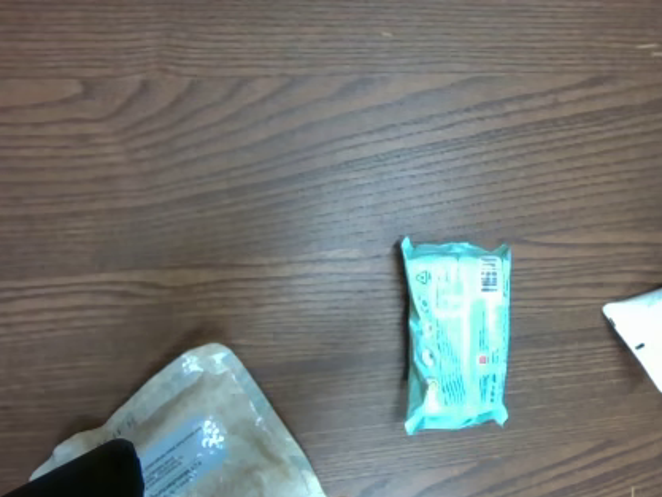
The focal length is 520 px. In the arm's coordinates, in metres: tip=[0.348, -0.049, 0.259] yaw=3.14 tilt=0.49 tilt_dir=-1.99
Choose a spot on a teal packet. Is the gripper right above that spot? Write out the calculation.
Teal packet: pixel (458, 275)
Spot straight below the gripper: (319, 331)
Error right in the image ≈ 0.090 m
Error up in the image ≈ 0.039 m
Image right, in the arm's axes = (cos(yaw), sin(yaw)) = (cos(3.14), sin(3.14)) = (-1.000, 0.002)
Image up, in the arm's axes = (-sin(yaw), cos(yaw)) = (-0.002, -1.000)
Move = error right × image right + error up × image up = 0.090 × (-1.000, 0.002) + 0.039 × (-0.002, -1.000) = (-0.090, -0.039) m
New position = tip + move = (0.348, -0.049) + (-0.090, -0.039) = (0.258, -0.088) m
Length of the move = √((-0.090)² + (-0.039)²) = 0.098 m
Lined up (within 0.02 m)? 0.098 ≥ 0.02, so no
